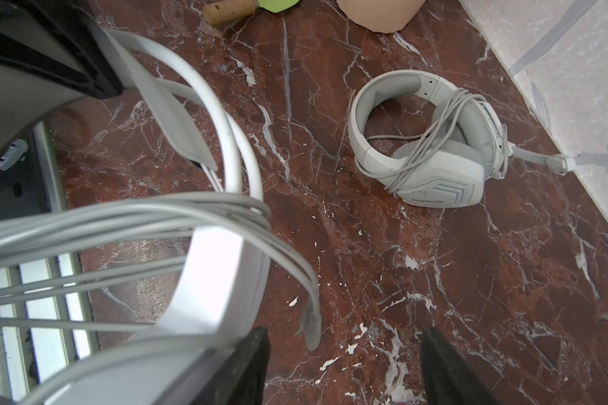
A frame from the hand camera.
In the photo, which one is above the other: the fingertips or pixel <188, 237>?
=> pixel <188, 237>
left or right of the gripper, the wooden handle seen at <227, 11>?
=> left
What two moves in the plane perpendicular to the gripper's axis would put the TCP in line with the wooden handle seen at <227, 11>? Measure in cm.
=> left: 15.7 cm and up: 14.3 cm
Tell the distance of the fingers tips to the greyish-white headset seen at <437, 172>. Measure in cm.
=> roughly 22.7 cm
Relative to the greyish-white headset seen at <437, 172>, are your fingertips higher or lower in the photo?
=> lower
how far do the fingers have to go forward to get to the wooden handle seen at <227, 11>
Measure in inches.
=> roughly 14.6 in
